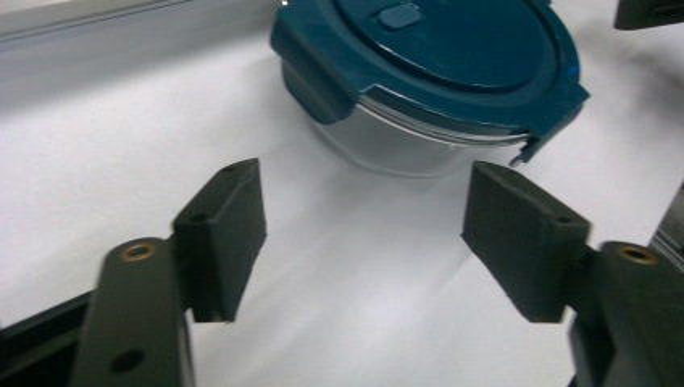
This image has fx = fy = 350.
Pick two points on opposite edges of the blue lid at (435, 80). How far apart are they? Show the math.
Actual size ≈ 13.7 cm
Opposite edges: (286, 80), (578, 80)
Size in the image = 578 − 286 = 292 px
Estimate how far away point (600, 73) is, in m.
0.31
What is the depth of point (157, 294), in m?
0.06
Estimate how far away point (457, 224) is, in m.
0.19
